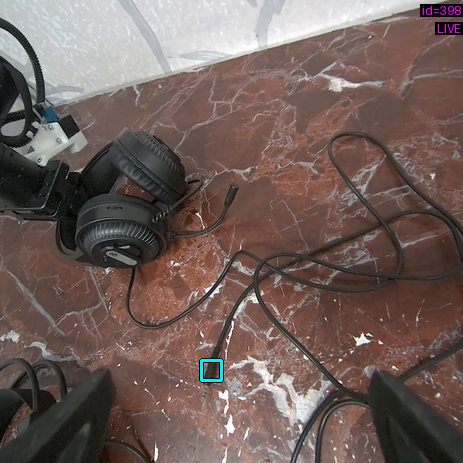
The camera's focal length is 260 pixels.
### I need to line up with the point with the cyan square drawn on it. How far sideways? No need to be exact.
left by 23 mm

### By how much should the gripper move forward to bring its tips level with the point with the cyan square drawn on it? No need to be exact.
around 114 mm

